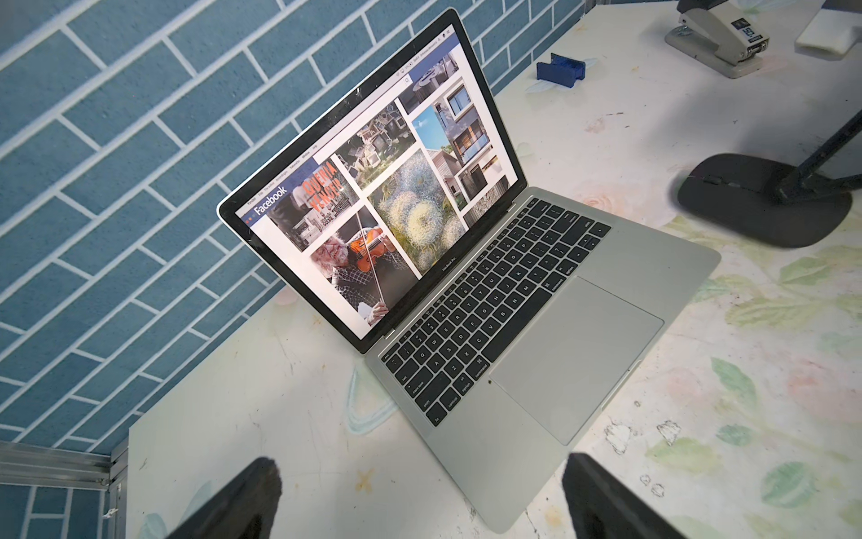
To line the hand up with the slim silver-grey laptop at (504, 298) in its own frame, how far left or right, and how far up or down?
Shift 9.2 cm right and 7.6 cm down.
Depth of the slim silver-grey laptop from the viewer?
I'd say 33.9 cm.
